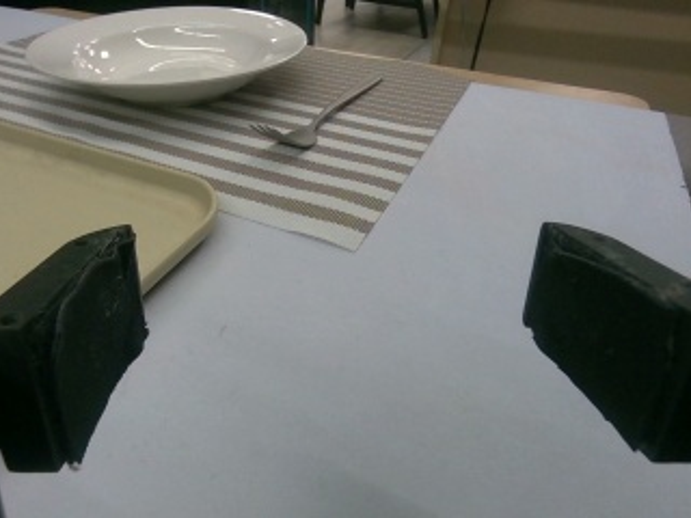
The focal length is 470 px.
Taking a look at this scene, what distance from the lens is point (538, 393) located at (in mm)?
168

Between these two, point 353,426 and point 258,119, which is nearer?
point 353,426

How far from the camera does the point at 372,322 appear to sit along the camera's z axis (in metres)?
0.189

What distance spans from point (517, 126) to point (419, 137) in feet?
0.251

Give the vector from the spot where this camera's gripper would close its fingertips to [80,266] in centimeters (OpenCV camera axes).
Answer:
(-4.3, -0.5, -3.7)

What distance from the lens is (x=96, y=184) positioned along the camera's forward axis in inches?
9.77

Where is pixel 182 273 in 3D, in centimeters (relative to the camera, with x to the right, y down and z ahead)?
(-7.3, 0.6, 20.5)

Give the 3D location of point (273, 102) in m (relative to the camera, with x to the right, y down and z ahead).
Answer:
(-0.057, -0.122, 0.362)

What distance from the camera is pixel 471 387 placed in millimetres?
168

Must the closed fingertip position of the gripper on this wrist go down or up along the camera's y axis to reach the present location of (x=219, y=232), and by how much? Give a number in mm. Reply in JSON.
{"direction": "up", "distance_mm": 20}

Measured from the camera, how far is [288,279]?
0.206 meters

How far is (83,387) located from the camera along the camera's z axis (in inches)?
2.81

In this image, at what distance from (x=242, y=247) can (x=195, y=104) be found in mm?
180

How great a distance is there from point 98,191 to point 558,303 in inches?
9.23

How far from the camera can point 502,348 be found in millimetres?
183

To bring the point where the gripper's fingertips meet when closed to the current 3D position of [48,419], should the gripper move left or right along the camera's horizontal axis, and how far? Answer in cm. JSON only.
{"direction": "left", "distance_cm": 4.1}

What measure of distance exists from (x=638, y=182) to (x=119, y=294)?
11.86 inches

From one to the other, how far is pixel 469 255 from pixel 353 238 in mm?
55

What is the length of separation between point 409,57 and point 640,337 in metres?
3.098

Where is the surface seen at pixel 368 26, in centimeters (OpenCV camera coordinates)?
(15.8, -168.1, 341.4)

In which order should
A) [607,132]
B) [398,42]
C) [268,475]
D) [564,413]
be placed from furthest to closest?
[398,42]
[607,132]
[564,413]
[268,475]

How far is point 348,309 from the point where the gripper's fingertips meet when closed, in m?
0.083

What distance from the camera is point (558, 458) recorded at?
149 mm

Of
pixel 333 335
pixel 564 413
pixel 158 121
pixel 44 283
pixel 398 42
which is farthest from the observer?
pixel 398 42

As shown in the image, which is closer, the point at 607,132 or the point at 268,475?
the point at 268,475

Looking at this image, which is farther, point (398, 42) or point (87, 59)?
point (398, 42)

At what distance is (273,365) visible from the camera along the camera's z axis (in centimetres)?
16.9
